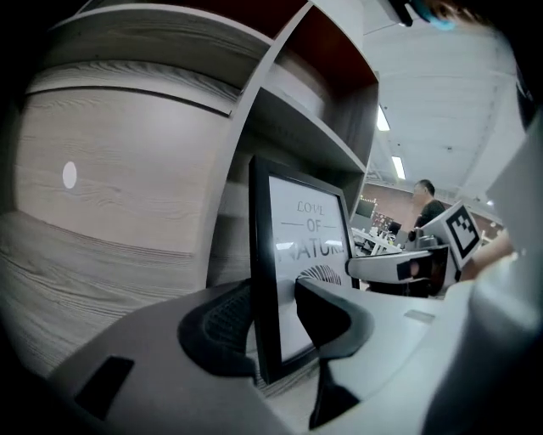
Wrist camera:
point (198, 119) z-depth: 0.171 metres
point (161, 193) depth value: 0.181 metres
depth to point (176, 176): 0.186 metres
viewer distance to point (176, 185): 0.191 metres
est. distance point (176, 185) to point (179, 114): 0.125 metres
